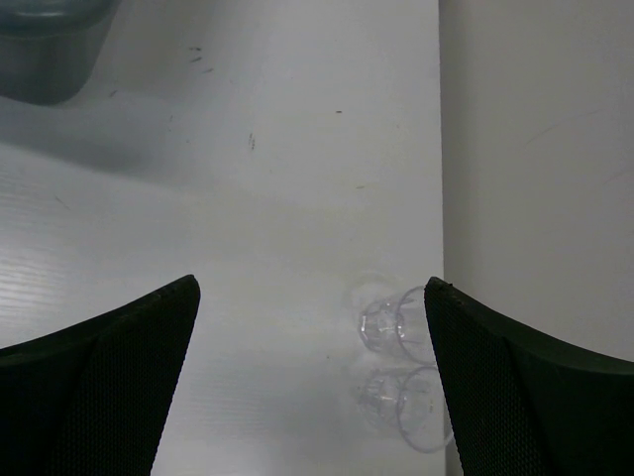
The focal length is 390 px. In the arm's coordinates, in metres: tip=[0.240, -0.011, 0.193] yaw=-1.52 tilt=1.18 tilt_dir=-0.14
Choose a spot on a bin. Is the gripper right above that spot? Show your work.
Bin: pixel (45, 50)
Going straight down, the gripper lands at: (221, 314)
Gap right in the picture ≈ -0.124 m
Gap up in the picture ≈ 0.132 m
Picture right, in the arm's axes = (cos(yaw), sin(yaw)) = (cos(-1.52), sin(-1.52)) = (0.051, -0.999)
Picture up, in the arm's axes = (-sin(yaw), cos(yaw)) = (0.999, 0.051)
Move = gap right × picture right + gap up × picture up = -0.124 × (0.051, -0.999) + 0.132 × (0.999, 0.051) = (0.126, 0.131) m
Target = tip + move = (0.240, -0.011) + (0.126, 0.131) = (0.366, 0.120) m
Length of the move = √(0.126² + 0.131²) = 0.182 m
Lined up (within 0.02 m)? 0.182 ≥ 0.02, so no
